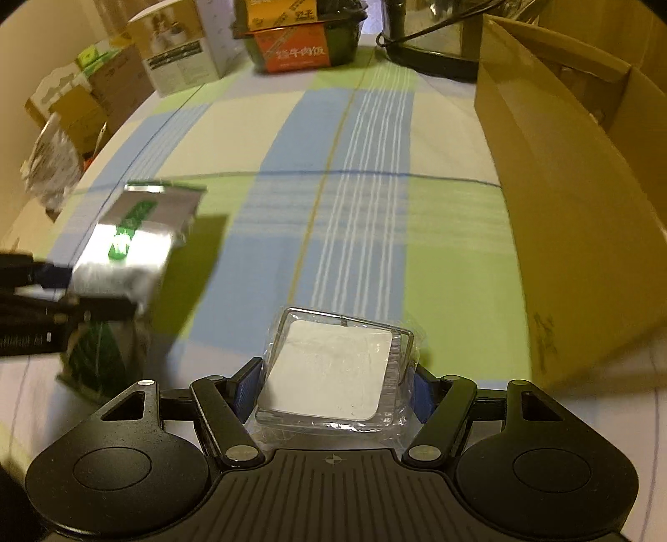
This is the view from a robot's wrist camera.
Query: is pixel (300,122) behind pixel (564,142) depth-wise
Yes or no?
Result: yes
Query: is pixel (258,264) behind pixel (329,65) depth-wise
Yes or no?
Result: no
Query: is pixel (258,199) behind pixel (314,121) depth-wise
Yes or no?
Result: no
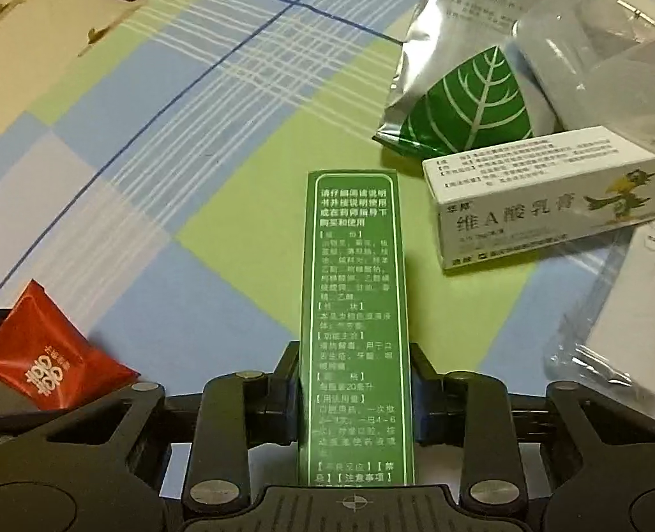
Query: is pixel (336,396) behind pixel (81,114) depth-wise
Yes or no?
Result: no
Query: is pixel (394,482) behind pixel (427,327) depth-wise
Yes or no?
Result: no
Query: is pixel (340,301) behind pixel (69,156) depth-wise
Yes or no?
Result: no
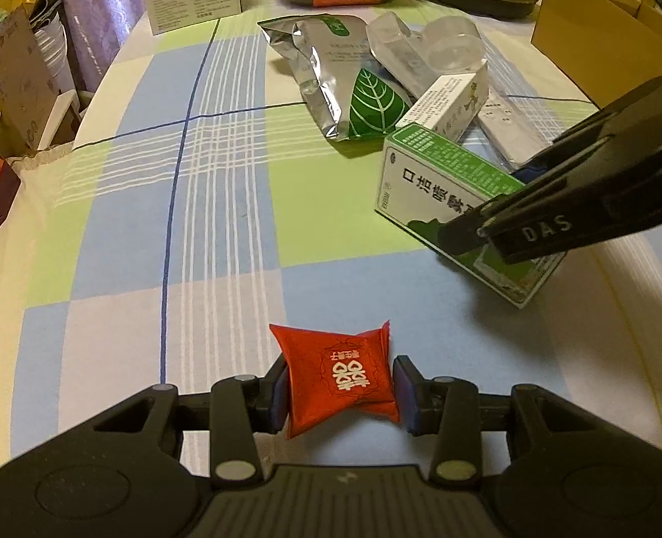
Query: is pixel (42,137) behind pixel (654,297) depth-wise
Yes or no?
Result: yes
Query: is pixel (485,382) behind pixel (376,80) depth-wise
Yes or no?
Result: no
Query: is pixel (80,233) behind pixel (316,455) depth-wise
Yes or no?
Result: yes
